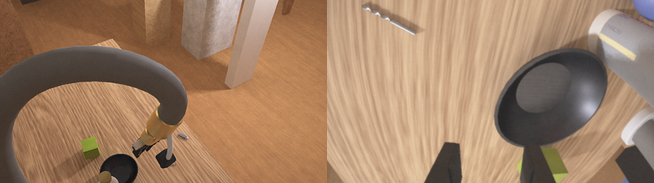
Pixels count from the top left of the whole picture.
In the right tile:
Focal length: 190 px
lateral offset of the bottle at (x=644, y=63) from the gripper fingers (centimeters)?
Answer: Right by 10.8cm.
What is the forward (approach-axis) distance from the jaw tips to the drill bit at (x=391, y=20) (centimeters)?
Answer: 4.9cm.
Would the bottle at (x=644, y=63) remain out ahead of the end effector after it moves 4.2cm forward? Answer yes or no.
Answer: No.
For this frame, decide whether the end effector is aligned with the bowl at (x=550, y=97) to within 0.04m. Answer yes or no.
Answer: No.
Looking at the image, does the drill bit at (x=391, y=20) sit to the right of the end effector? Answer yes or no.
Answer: No.
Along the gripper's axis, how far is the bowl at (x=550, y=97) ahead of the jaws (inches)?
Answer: 4.1in.
